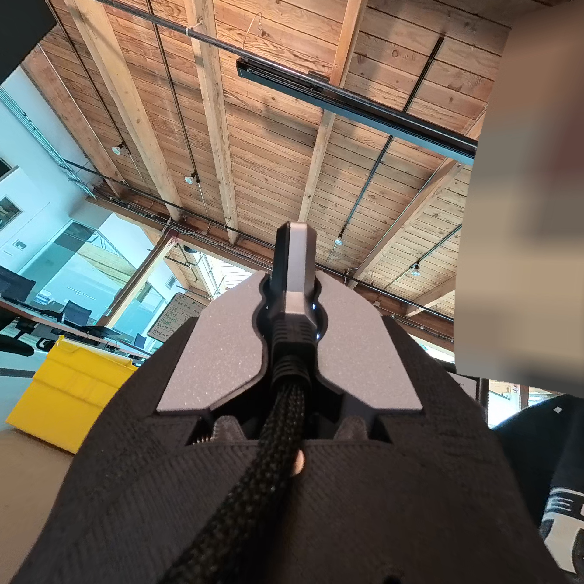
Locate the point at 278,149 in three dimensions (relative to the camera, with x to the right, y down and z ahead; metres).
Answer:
(-0.169, -1.747, 2.998)

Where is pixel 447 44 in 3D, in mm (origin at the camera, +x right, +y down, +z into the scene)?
(1117, -1770, 1755)

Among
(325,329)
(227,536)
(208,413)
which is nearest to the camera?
(227,536)

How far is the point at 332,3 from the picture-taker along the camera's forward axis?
179.7 cm

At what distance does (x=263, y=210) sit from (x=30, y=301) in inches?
170.06

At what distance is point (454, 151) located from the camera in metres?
1.905

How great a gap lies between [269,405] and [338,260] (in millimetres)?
4533

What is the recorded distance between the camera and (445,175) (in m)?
2.235

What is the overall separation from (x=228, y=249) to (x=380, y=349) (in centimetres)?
505.2

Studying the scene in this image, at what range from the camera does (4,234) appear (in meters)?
3.923

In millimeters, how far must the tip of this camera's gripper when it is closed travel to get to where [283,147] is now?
3291

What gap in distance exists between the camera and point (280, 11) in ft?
6.340

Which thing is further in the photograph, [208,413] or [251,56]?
[251,56]

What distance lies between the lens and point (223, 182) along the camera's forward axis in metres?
3.464

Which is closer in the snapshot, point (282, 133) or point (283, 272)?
point (283, 272)

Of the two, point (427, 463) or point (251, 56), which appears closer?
point (427, 463)

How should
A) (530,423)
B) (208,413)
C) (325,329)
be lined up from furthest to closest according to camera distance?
1. (530,423)
2. (325,329)
3. (208,413)

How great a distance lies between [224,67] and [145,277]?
355.7 cm

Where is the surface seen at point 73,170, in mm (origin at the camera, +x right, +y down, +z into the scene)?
(-3695, -2057, 4148)

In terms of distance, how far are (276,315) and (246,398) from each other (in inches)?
1.34

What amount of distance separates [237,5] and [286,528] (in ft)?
10.241

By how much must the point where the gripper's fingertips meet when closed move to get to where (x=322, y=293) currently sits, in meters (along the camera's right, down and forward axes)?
(0.014, 0.010, -0.038)

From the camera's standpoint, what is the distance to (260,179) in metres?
3.515

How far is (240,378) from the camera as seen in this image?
0.070 meters

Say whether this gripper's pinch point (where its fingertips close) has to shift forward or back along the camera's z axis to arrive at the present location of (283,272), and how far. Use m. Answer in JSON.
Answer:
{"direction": "back", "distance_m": 0.040}

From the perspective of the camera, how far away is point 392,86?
2.066m

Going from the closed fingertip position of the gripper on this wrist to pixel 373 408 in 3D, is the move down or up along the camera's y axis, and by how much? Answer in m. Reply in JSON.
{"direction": "down", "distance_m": 0.039}
